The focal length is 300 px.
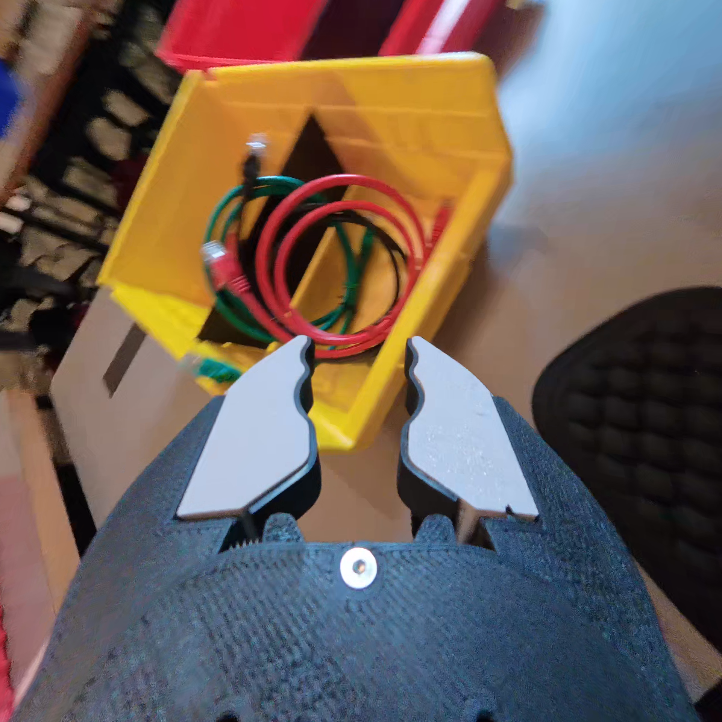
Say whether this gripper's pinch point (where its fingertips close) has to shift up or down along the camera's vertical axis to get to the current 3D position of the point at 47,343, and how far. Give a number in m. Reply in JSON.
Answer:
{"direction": "up", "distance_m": 0.088}

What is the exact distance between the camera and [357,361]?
25.9 centimetres

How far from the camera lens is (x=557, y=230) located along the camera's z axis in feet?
0.677

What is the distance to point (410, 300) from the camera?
0.611 feet

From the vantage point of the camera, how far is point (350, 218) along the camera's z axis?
0.234m

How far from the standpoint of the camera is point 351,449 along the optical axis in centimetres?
18.8

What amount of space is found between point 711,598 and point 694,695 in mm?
54

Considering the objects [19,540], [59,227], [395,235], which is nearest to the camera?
[395,235]

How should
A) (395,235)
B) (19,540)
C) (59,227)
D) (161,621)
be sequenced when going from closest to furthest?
(161,621) < (395,235) < (19,540) < (59,227)

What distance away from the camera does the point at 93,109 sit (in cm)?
115.6

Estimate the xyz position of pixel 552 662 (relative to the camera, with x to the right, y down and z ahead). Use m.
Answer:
(0.026, 0.040, 0.041)

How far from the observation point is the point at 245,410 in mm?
87

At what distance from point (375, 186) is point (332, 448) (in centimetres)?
17.4

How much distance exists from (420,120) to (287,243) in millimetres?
114

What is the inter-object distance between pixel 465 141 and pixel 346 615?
226 millimetres

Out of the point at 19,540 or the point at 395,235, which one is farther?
the point at 19,540

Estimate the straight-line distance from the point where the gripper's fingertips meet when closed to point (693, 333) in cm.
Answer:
16.7

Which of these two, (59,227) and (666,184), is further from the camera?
(59,227)

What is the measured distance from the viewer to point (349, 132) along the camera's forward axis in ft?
0.747

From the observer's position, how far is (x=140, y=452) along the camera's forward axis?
0.387m

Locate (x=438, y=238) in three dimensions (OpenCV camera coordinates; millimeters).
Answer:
(56, -89, 220)

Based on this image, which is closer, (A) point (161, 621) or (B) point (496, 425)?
(A) point (161, 621)

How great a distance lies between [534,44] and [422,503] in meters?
0.348

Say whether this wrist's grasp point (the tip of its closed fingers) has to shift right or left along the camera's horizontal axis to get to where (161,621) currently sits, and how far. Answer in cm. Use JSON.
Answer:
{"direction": "left", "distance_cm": 2.9}

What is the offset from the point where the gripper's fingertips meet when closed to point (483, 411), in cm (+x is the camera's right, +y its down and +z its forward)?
(3.6, 2.4, -5.7)

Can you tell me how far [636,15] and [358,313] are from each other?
0.913ft

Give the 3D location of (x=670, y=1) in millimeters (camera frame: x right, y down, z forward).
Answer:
(203, -235, 198)
